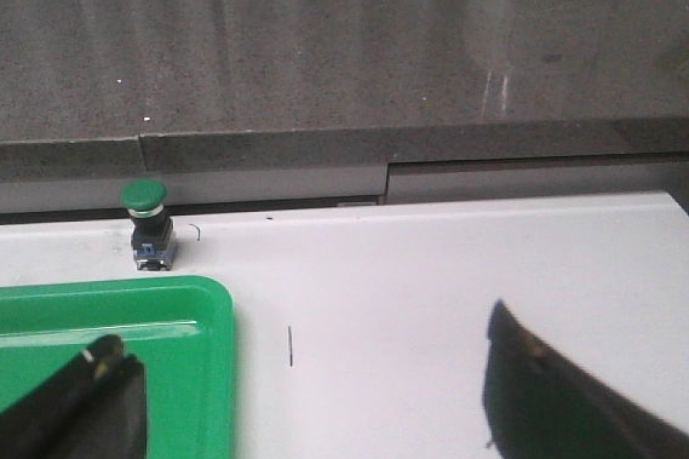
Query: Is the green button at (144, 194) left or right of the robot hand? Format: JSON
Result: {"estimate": "left"}
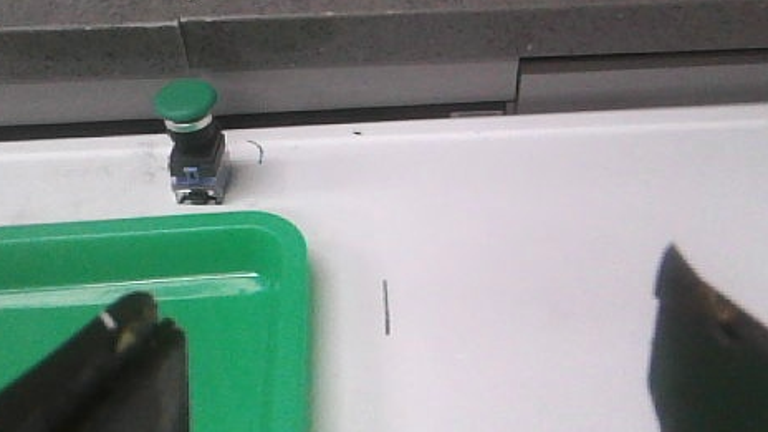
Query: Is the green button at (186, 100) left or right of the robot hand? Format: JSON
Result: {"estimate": "left"}
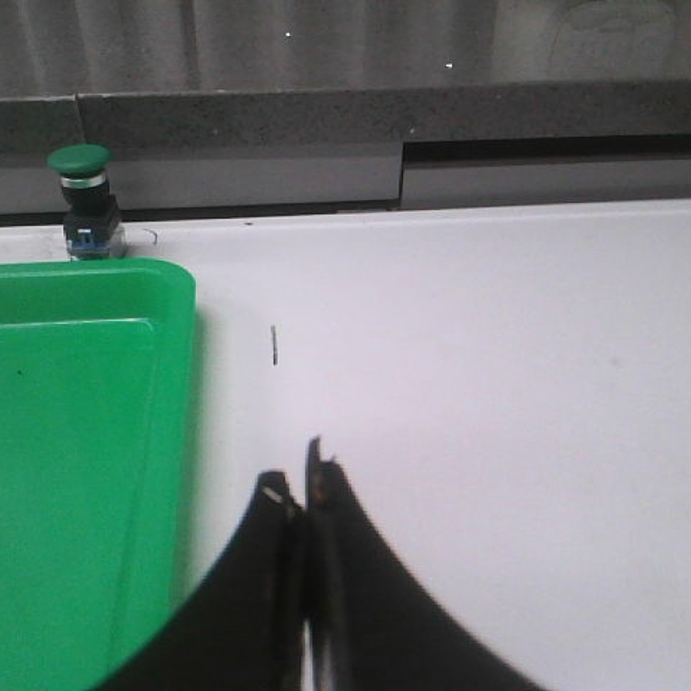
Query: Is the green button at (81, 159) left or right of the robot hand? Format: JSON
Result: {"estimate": "left"}
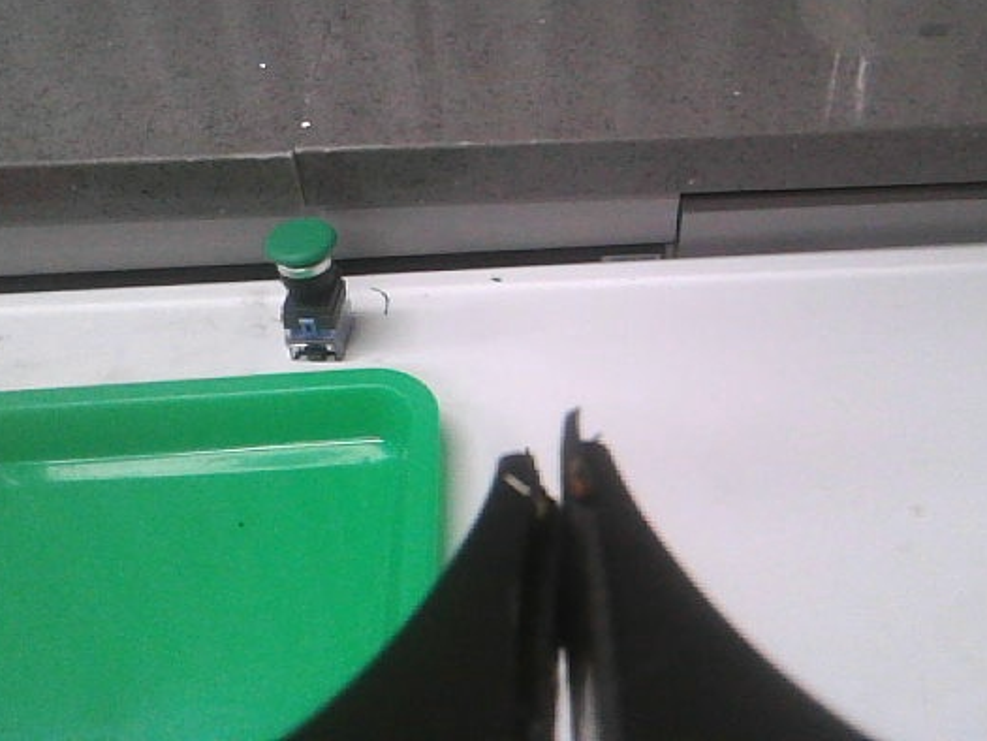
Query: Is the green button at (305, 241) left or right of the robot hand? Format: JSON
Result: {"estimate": "left"}
